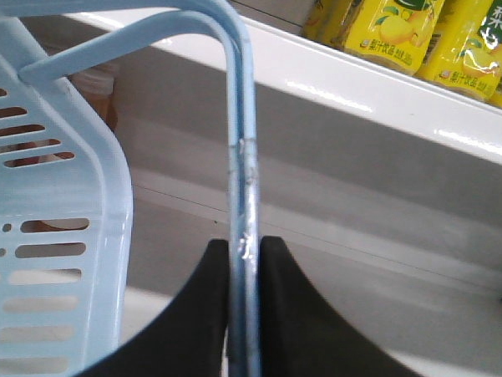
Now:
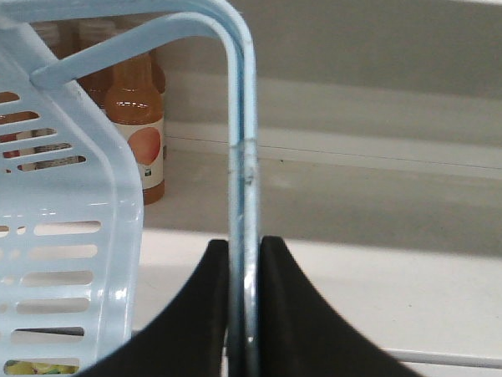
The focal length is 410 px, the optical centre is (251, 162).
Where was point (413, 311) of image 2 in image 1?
out of view
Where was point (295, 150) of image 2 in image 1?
[227, 213]
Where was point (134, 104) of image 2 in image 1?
hidden
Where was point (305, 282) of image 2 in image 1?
on the gripper
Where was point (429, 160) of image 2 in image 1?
[347, 245]
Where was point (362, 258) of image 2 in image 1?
hidden
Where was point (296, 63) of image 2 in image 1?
hidden
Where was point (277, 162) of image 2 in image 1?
[208, 221]
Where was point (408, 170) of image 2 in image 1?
[328, 252]
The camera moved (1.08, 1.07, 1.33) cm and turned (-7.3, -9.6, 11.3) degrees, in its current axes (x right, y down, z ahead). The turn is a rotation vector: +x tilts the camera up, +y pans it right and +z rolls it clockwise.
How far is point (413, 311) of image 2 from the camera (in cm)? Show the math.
Match in image 1: out of view, so can't triangulate
Depth ~ 37.1 cm
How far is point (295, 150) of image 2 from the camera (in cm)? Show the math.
Match in image 1: (227, 213)
Lens distortion: small
Without the rotation = (227, 213) rotated by (7.3, 9.6, -11.3) degrees = (301, 158)
Parallax in y = 158 - 150 = 8 px, too small to triangulate
Depth ~ 60.9 cm
